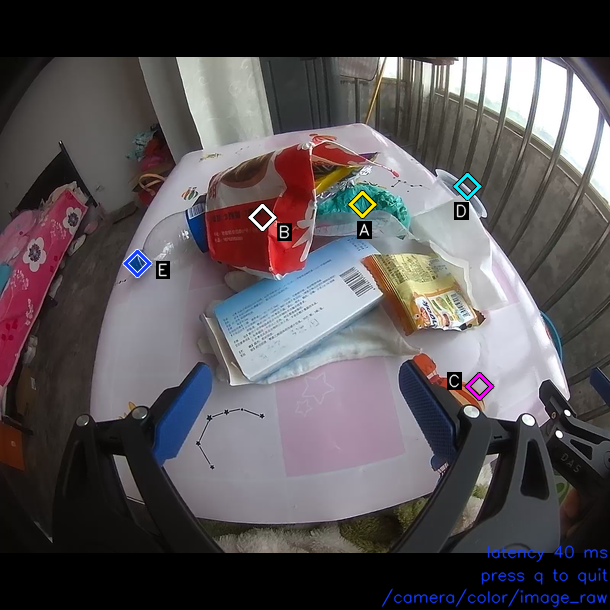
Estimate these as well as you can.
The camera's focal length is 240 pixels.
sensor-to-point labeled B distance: 0.151 metres.
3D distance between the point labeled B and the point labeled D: 1.251 metres.
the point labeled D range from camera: 0.885 metres.
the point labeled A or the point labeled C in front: The point labeled C.
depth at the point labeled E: 0.234 metres.
